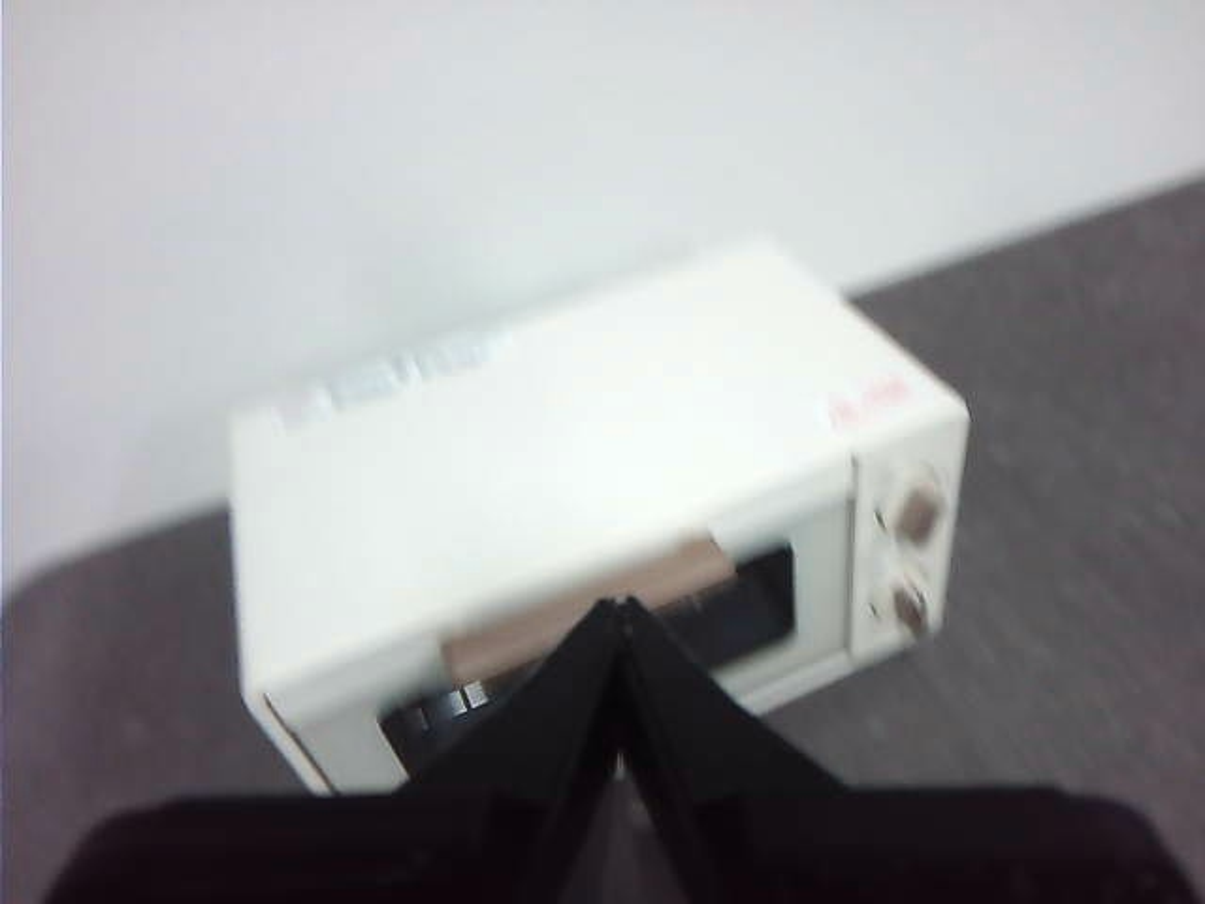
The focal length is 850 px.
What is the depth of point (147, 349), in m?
0.686
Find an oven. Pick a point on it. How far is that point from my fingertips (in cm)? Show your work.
Where the fingertips would meet: pixel (623, 658), depth ≈ 12.3 cm
Oven: pixel (586, 511), depth ≈ 40.4 cm
Forward = object depth - fingertip depth = 40.4 - 12.3 = 28.1 cm
Right of the fingertips ≈ -1.5 cm
Down from the fingertips ≈ -0.2 cm
Total distance = sqrt(forward^2 + right^2 + down^2) = sqrt(28.1^2 + (-1.5)^2 + (-0.2)^2) = 28.1 cm
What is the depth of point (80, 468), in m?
0.726
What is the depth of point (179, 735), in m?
0.603
